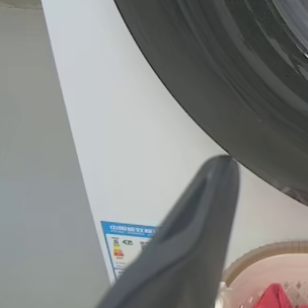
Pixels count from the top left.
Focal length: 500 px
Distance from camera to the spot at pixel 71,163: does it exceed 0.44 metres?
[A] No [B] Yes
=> [B]
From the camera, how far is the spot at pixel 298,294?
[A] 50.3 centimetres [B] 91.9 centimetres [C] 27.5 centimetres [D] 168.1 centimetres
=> [A]
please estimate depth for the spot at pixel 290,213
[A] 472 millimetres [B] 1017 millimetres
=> [A]
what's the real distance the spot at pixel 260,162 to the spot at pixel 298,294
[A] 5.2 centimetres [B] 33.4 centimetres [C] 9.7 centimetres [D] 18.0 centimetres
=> [D]
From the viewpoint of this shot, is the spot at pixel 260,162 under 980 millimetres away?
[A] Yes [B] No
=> [A]
